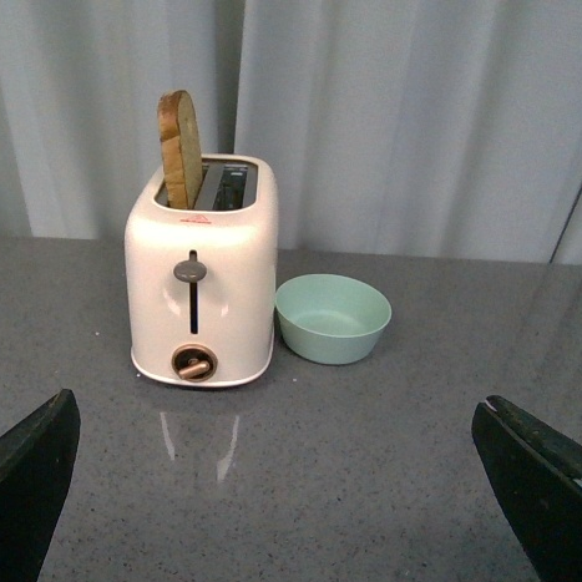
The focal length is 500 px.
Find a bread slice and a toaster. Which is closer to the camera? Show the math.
Bread slice: at (180, 137), depth: about 42.4 cm
Toaster: at (198, 262), depth: about 37.2 cm
Compare the depths: 37.2 < 42.4
Answer: toaster
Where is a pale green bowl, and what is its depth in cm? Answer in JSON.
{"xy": [334, 317], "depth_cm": 57.2}
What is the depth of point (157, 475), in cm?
38.2
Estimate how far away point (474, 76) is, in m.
0.587
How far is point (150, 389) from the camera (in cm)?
46.6
